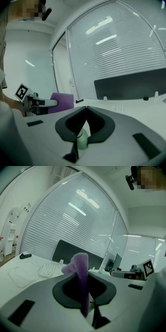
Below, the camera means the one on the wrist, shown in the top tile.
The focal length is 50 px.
the spot at (x=46, y=97) z distance from camera (inches): 50.4
depth at the spot at (x=63, y=83) (inches): 77.6
viewer distance to the spot at (x=51, y=123) (inches): 1.9
Euclidean the spot at (x=42, y=66)–the spot at (x=46, y=97) (inches): 37.4
depth reading for the spot at (x=91, y=69) (inches): 24.3
the spot at (x=42, y=66) camera distance (inches): 49.4
